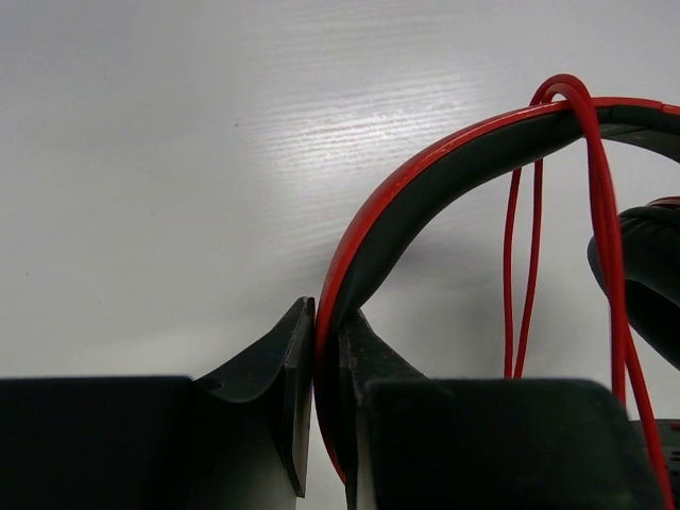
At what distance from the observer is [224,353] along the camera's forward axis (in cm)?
22.3

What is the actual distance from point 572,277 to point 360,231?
20.4cm

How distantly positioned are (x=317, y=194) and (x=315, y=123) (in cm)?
4.0

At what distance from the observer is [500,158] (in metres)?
0.11

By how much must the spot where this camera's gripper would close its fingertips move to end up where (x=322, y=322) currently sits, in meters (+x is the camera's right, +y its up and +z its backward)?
(0.000, 0.000, 0.037)

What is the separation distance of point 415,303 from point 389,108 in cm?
11.3

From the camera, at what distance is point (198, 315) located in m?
0.22

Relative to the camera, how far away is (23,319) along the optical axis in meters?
0.21

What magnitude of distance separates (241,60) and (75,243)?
13.0 centimetres

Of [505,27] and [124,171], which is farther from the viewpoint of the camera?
[505,27]

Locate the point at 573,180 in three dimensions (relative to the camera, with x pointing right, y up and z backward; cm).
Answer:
(14.4, 5.1, -25.8)

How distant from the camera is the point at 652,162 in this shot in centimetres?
26.8

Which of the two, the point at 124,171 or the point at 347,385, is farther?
the point at 124,171

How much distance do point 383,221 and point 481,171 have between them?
3.0cm

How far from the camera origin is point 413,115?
0.24 m

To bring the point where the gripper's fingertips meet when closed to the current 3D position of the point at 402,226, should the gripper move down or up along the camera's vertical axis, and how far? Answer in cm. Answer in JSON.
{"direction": "up", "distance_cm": 2.5}

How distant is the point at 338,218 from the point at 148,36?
0.14 metres

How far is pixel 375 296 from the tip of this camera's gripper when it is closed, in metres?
0.09

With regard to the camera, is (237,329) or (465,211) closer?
(237,329)

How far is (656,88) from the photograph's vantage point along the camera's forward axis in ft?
0.88

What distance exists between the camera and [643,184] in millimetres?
267

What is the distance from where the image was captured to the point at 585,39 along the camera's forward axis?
0.850ft

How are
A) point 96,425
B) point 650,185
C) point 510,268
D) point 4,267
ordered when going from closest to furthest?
1. point 96,425
2. point 4,267
3. point 510,268
4. point 650,185

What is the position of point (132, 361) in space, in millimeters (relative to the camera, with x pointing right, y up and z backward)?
(-110, -53, -215)

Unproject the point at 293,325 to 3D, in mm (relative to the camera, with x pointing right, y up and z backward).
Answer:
(-13, -17, -112)

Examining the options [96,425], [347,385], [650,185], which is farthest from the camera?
[650,185]

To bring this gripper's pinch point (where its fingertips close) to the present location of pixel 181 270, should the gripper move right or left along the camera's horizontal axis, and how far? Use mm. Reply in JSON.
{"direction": "left", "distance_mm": 80}
